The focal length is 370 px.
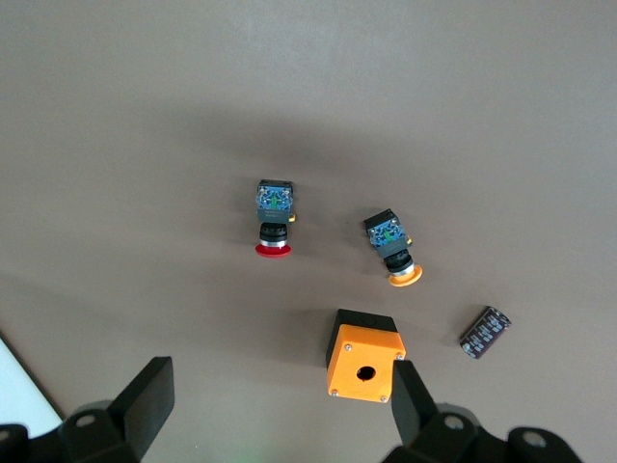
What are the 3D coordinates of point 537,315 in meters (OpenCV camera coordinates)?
(0.286, 0.105, 0.467)

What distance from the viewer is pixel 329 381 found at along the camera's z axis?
429 millimetres

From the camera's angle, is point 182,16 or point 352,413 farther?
point 352,413

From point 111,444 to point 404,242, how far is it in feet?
1.101

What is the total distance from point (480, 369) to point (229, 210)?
15.40 inches

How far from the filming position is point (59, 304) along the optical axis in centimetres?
44.7

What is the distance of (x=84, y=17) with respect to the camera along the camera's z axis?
1.086 feet

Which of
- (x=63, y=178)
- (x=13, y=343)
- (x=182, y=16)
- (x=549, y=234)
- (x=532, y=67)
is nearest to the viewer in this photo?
(x=182, y=16)

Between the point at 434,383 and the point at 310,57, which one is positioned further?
the point at 434,383

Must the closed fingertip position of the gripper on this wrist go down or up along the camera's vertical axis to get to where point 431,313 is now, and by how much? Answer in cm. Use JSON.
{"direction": "down", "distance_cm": 3.9}

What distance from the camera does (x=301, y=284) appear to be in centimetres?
44.2

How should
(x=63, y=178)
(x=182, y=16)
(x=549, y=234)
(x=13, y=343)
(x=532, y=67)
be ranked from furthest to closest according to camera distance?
(x=13, y=343) → (x=549, y=234) → (x=63, y=178) → (x=532, y=67) → (x=182, y=16)

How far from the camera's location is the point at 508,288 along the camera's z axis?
45.0cm

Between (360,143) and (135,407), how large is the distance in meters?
0.318

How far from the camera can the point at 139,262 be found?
427mm

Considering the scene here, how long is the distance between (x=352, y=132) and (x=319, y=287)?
0.183m

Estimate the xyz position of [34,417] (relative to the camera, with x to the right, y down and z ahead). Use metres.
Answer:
(-0.370, 0.247, 0.495)

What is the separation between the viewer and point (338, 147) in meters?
0.380

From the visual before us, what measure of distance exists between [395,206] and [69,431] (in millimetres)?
354

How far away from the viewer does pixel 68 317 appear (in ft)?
1.493

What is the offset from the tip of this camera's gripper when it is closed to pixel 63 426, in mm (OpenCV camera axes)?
(-60, -4, -58)

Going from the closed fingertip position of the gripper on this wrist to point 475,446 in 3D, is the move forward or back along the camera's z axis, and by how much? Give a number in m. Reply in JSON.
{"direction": "back", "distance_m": 0.066}

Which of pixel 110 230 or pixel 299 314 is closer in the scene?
pixel 110 230

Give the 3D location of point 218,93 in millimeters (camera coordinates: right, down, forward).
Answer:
(-89, -135, 358)

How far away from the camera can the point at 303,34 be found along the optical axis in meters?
0.339

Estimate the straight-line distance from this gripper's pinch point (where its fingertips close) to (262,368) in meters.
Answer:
0.353

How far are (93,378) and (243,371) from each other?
20.2 centimetres
